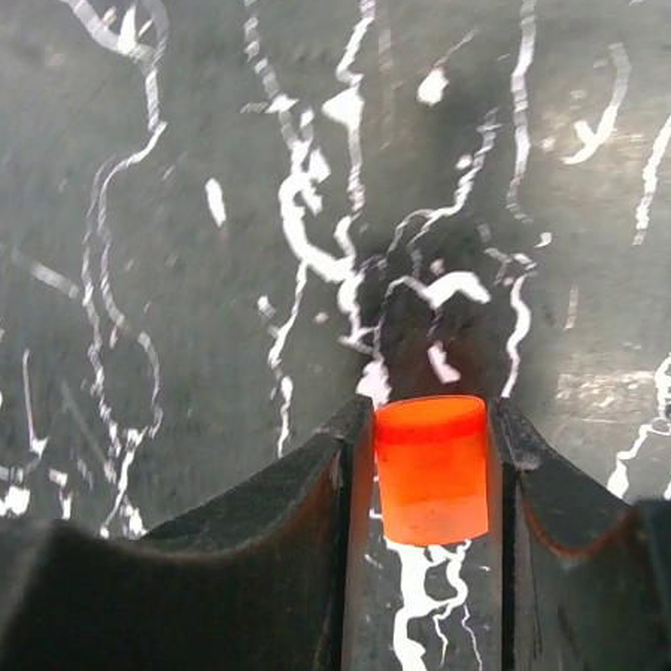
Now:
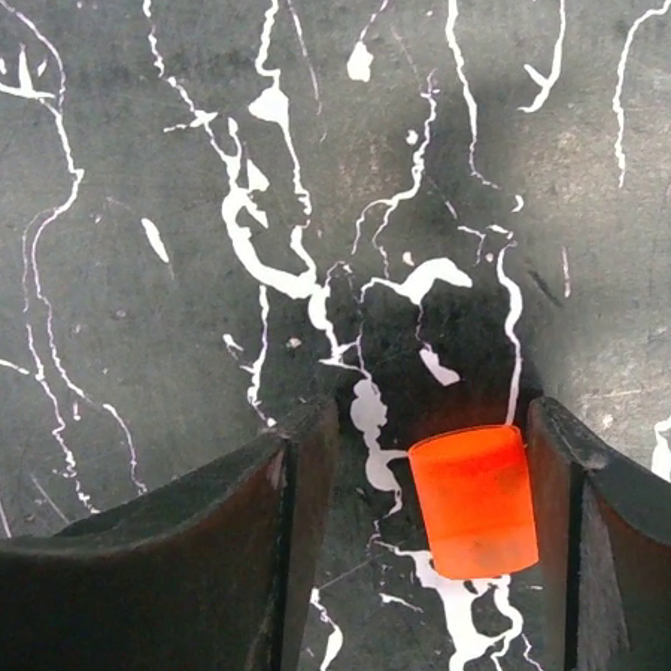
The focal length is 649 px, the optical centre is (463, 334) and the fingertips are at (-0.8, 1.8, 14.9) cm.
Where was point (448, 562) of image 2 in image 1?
[407, 527]
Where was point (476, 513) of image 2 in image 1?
[434, 482]
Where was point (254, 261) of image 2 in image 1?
[300, 239]
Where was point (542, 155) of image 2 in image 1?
[574, 203]
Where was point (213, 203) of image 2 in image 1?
[274, 181]
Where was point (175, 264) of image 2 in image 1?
[229, 227]
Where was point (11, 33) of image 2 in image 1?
out of view
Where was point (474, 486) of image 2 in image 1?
[433, 455]
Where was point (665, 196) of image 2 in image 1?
out of view
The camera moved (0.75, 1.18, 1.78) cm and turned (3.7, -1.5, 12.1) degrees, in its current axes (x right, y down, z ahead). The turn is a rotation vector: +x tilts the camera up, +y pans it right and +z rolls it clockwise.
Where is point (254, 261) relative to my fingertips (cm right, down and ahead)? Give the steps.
Same point in image 1: (300, 239)
Lens distortion: small
Without the rotation = (300, 239) rotated by (-3.7, 1.5, -12.1) degrees = (307, 316)
Disparity in y = 316 − 261 = 55 px
Pixels from centre = 316 − 334 = -18 px
Depth = (focal length × move down − pixels from centre × move ahead) / disparity = (649 × 1.18 − (-18) × 1.78) / 55 = (765.82 − (-32.04)) / 55 = 797.86 / 55 = 14.5 cm
Right of the camera = (x − centre x) × depth / focal length = (254 − 463) × 14.5 / 649 = -4.7 cm
Down from the camera = (y − centre y) × depth / focal length = (261 − 334) × 14.5 / 649 = -1.6 cm
Offset = (right, down, depth) − fingertips = (-4.7, -1.6, 14.5) − (-0.8, 1.8, 14.9) = (-3.9, -3.4, -0.4) cm
Between the fingers? no
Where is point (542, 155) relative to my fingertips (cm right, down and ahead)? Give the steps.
Same point in image 1: (574, 203)
Lens distortion: small
Without the rotation = (574, 203) rotated by (-3.7, 1.5, -12.1) degrees = (565, 223)
Disparity in y = 223 − 155 = 68 px
Pixels from centre = 223 − 334 = -111 px
Depth = (focal length × move down − pixels from centre × move ahead) / disparity = (649 × 1.18 − (-111) × 1.78) / 68 = (765.82 − (-197.58)) / 68 = 963.4 / 68 = 14.2 cm
Right of the camera = (x − centre x) × depth / focal length = (542 − 463) × 14.2 / 649 = 1.7 cm
Down from the camera = (y − centre y) × depth / focal length = (155 − 334) × 14.2 / 649 = -3.9 cm
Offset = (right, down, depth) − fingertips = (1.7, -3.9, 14.2) − (-0.8, 1.8, 14.9) = (2.5, -5.7, -0.7) cm
Between the fingers? no
